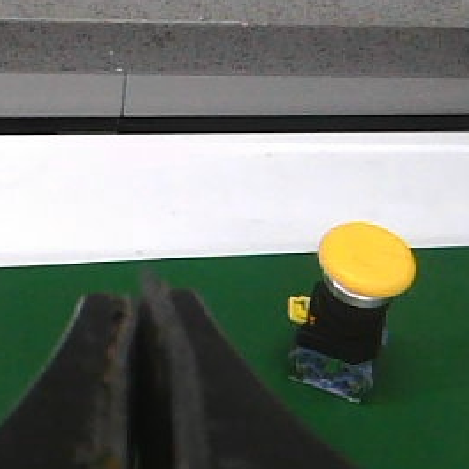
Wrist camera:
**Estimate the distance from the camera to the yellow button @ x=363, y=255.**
Approximately 0.350 metres

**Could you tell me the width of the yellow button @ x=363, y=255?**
Approximately 0.038 metres

